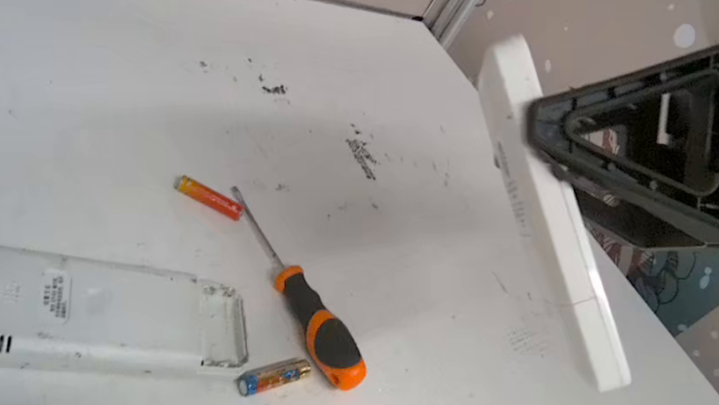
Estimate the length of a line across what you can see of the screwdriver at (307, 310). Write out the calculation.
Real span ≈ 13.5 cm
Opposite edges: (243, 214), (357, 385)
Apparent span = sqrt((357 - 243)^2 + (385 - 214)^2) = 206 px
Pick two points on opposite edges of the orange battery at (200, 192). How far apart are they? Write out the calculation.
Real span ≈ 4.5 cm
Opposite edges: (176, 180), (242, 214)
Apparent span = sqrt((242 - 176)^2 + (214 - 180)^2) = 74 px
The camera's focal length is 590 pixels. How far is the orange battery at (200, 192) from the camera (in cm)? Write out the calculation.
Distance from the camera = focal length * real span / apparent span = 590 * 4.5 / 74 = 35.9 cm
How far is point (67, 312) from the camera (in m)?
0.275
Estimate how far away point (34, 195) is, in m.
0.322
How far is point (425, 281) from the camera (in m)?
0.464
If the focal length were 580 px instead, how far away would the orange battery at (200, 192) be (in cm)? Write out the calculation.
Distance from the camera = focal length * real span / apparent span = 580 * 4.5 / 74 = 35.3 cm
